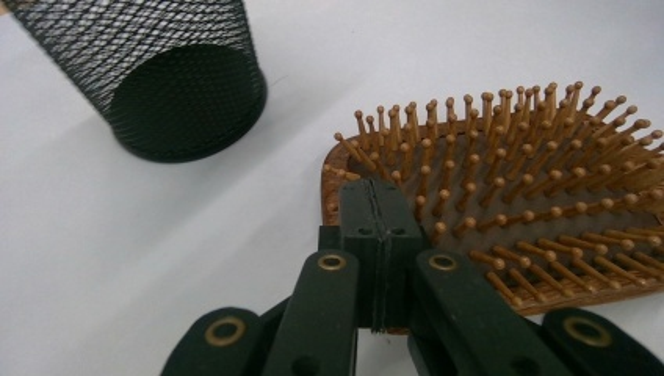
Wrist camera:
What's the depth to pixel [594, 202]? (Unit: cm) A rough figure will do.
Looks like 10cm.
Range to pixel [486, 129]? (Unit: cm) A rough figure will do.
12cm, roughly.
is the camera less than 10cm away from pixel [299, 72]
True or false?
False
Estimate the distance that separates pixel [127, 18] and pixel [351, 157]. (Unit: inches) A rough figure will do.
Roughly 3in in a straight line.
